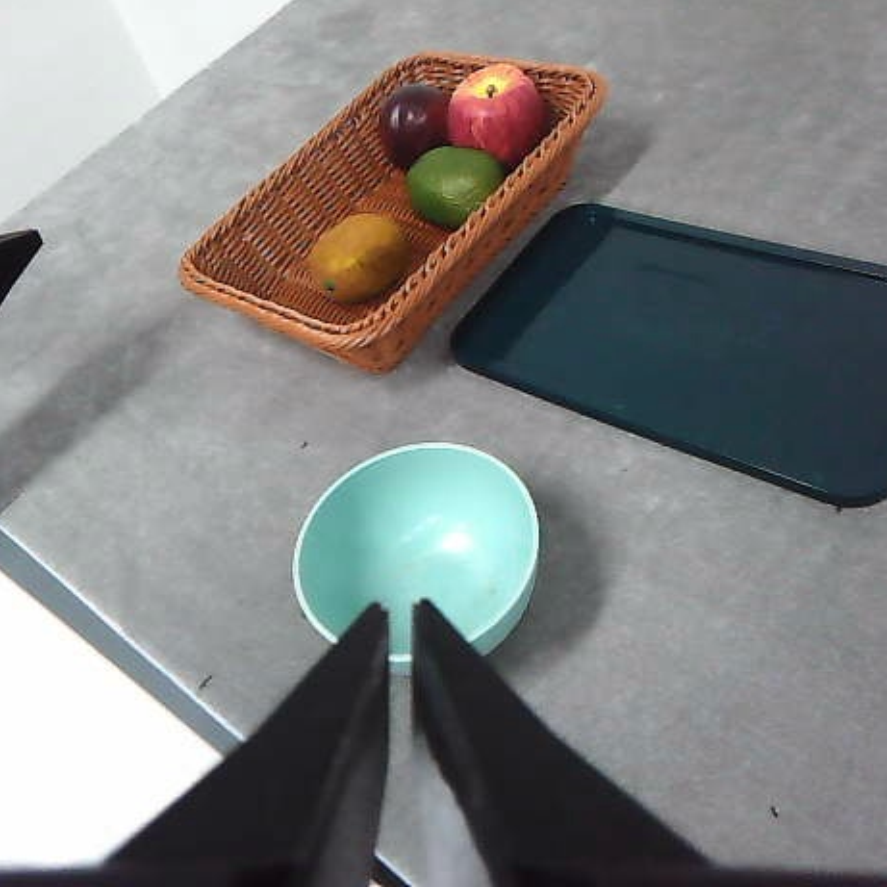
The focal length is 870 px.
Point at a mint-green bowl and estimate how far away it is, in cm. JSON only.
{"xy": [433, 522], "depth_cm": 46.1}
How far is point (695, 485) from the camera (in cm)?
45.3
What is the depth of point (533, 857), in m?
0.07
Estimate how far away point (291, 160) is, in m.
0.65
